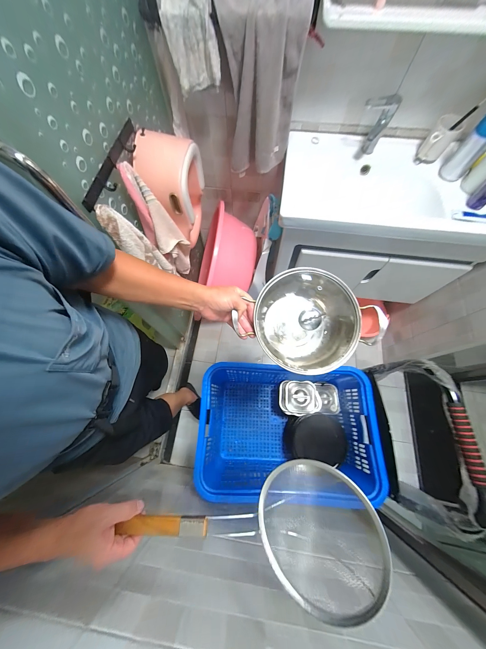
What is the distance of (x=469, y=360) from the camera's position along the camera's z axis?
102.5cm

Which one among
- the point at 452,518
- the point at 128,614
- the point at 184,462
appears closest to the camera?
the point at 128,614

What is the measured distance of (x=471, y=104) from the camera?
72.9cm

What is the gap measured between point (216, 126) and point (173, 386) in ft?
4.310

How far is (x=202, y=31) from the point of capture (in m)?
0.598

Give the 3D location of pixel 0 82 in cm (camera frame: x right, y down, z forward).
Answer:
(-39.7, -39.6, 34.0)

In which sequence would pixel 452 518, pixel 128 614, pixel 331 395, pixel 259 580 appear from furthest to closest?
1. pixel 331 395
2. pixel 452 518
3. pixel 259 580
4. pixel 128 614

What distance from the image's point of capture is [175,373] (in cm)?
133.2

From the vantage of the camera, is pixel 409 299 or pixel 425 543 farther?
pixel 409 299

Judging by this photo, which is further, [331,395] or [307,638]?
[331,395]

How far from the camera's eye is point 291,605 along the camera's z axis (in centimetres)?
42.7

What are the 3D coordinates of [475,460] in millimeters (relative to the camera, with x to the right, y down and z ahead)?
(551, 322, 492)

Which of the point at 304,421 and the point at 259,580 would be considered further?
the point at 304,421

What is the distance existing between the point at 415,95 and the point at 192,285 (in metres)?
1.054

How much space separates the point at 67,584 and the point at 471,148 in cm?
154.6

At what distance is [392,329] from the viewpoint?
4.317 ft

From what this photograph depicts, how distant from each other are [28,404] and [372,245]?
972mm

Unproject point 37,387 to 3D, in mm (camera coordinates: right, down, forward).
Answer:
(-208, 64, 210)

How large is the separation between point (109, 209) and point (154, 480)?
3.565 ft

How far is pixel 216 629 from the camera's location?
0.365 m

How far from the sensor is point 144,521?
35.4 centimetres

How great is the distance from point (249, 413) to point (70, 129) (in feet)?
3.865

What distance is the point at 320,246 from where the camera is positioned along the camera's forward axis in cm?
82.8
